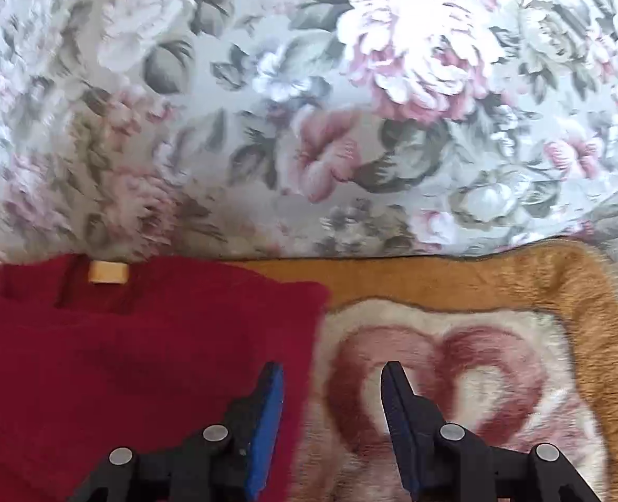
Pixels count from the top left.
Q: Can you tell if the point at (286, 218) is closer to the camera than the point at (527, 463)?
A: No
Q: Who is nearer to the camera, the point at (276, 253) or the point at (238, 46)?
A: point at (238, 46)
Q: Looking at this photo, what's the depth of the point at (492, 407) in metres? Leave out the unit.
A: 0.144
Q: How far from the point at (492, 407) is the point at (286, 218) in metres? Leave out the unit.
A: 0.189
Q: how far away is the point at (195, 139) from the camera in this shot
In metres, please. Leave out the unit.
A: 0.219
